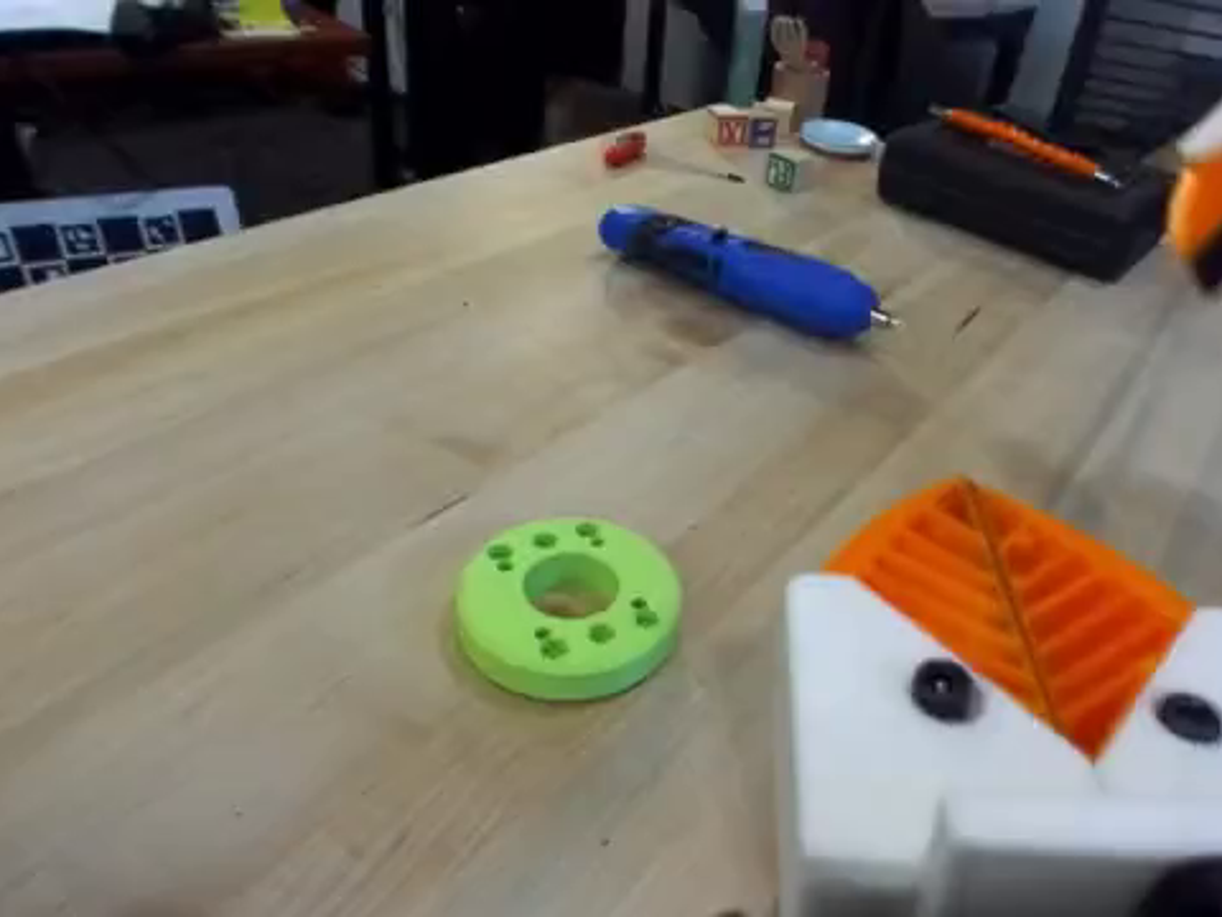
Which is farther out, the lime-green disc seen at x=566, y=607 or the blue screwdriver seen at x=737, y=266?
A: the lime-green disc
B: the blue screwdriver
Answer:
B
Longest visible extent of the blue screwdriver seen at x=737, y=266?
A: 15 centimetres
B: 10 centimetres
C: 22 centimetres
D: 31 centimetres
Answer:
C
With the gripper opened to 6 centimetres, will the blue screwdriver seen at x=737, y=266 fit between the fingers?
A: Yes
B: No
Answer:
A
